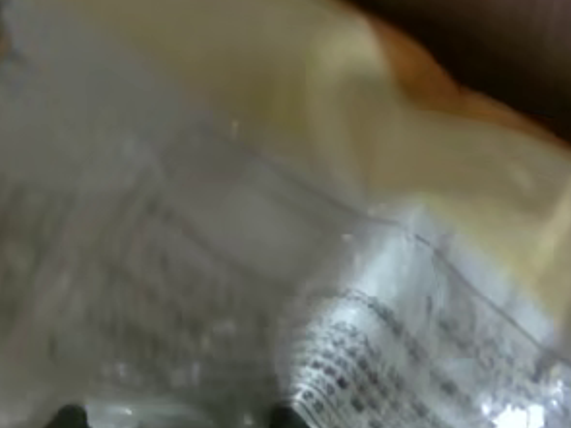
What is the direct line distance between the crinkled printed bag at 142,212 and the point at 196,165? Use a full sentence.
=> A straight line from the crinkled printed bag at 142,212 to the point at 196,165 would be 14 mm long.
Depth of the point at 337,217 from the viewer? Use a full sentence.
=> Relative to the camera, the point at 337,217 sits at a depth of 118 mm.
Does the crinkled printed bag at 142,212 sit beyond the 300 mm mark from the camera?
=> No
